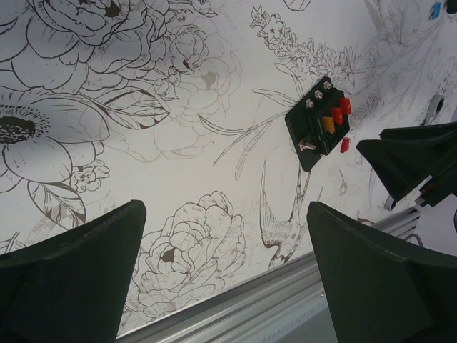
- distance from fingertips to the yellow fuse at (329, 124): 18.2 centimeters
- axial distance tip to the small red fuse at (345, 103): 15.7 centimeters
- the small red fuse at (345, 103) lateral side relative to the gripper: right
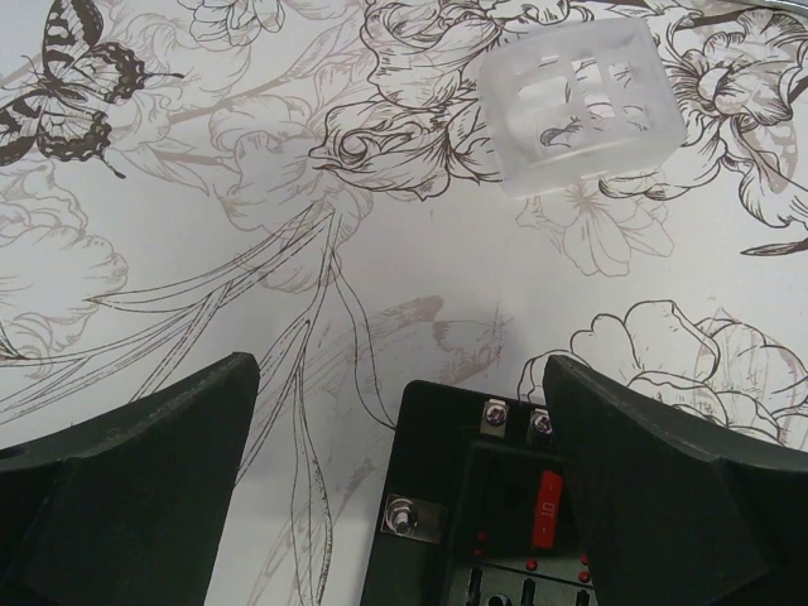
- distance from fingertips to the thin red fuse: 5.9 centimeters
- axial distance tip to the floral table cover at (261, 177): 7.1 centimeters
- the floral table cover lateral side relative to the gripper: left
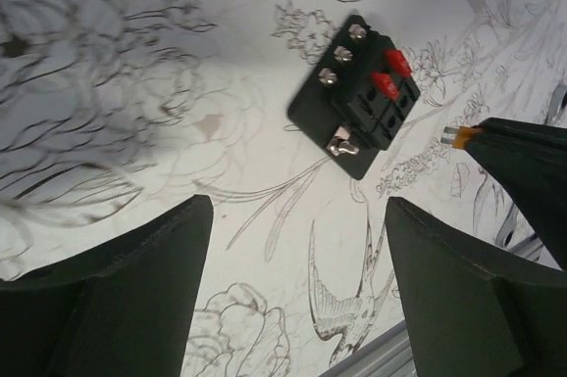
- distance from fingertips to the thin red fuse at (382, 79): 9.6 centimeters
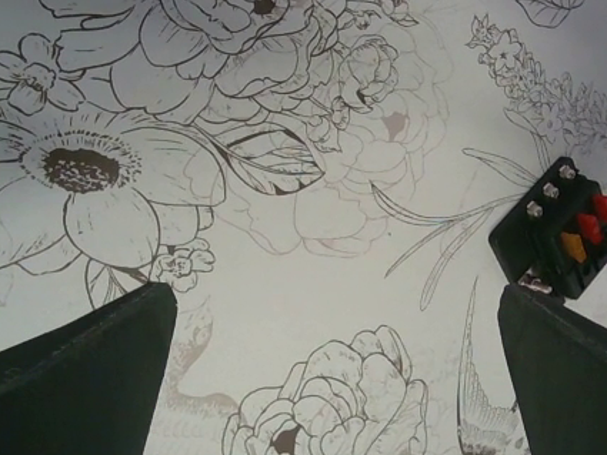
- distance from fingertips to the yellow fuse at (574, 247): 20.3 centimeters
